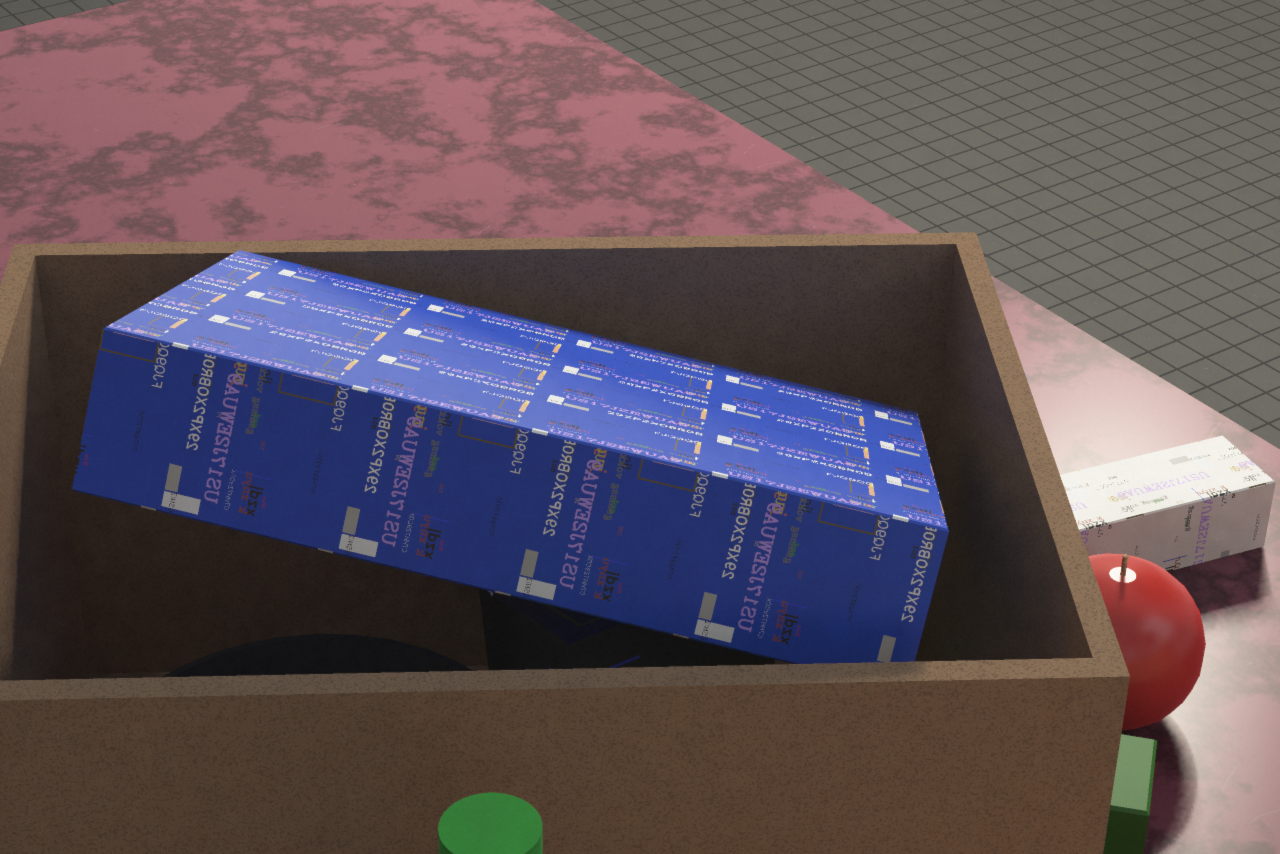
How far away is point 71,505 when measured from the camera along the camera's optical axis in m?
1.09

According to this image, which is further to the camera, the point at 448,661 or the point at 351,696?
the point at 448,661

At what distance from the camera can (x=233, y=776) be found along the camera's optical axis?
31.75 inches

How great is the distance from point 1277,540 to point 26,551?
0.62 m

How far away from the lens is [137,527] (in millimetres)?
1102

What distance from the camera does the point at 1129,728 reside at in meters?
1.10

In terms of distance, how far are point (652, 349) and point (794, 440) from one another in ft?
0.43

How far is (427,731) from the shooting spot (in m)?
0.80

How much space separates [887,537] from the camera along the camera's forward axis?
82.8 centimetres

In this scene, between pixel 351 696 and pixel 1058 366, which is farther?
pixel 1058 366

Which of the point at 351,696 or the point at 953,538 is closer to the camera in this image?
the point at 351,696

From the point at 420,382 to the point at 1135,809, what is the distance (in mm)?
354

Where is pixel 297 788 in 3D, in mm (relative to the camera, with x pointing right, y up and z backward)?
(-111, -117, -811)

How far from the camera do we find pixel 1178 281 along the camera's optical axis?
9.000ft

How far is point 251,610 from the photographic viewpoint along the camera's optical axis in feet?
3.71

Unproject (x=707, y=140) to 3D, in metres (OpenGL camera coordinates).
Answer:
(0.044, 0.185, -1.623)

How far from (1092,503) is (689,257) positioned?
0.28 meters
